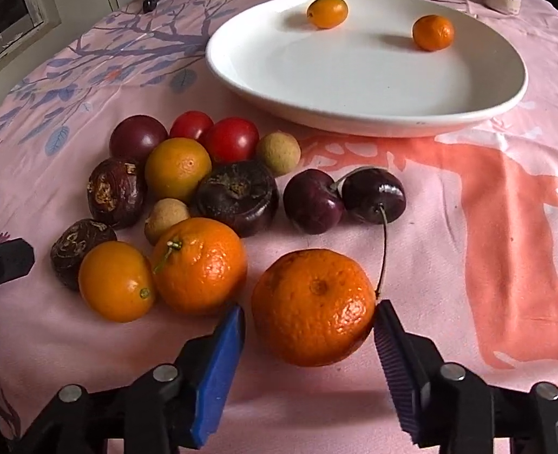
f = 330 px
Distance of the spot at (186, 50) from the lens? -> 308 mm
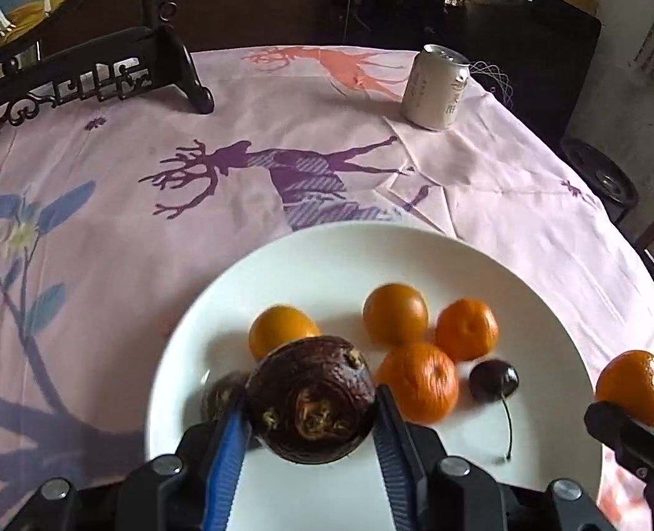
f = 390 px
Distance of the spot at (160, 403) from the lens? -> 157 mm
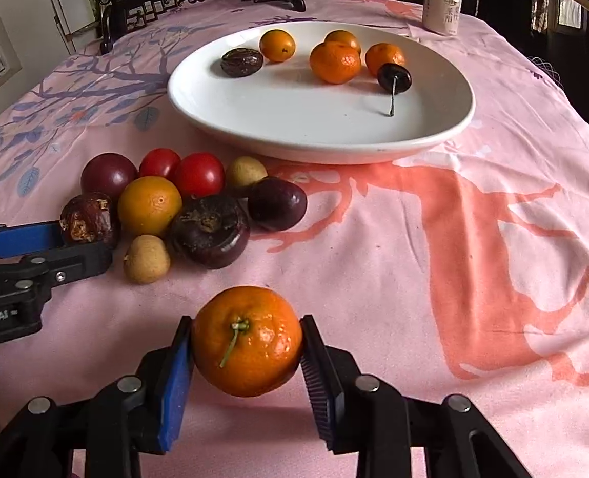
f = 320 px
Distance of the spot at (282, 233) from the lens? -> 171 mm
